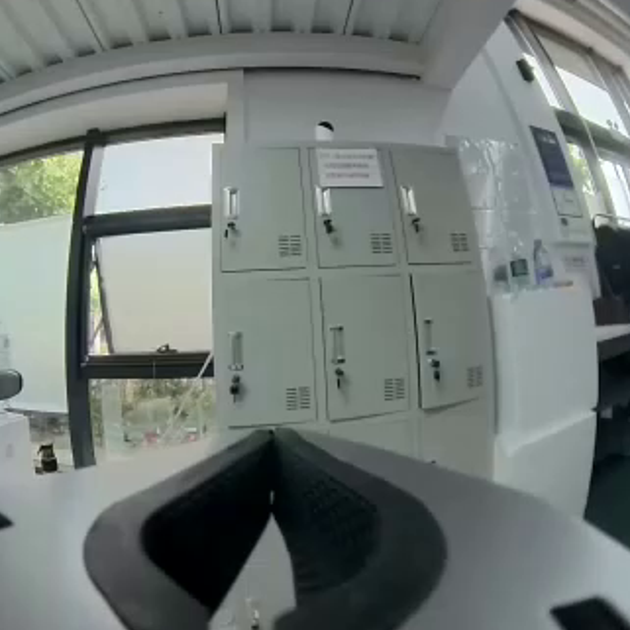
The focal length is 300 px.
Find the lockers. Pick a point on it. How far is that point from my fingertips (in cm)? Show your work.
Where the fingertips would meet: pixel (255, 425), depth: about 10.7 cm
Lockers: pixel (350, 311), depth: about 86.3 cm
Forward = object depth - fingertip depth = 86.3 - 10.7 = 75.6 cm
Right of the fingertips: about 23.4 cm
Down from the fingertips: about 2.1 cm
Distance = sqrt(forward^2 + right^2 + down^2) = sqrt(75.6^2 + 23.4^2 + 2.1^2) = 79.2 cm
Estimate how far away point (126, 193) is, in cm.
172.7
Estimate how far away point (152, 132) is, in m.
1.767
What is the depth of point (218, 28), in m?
1.377
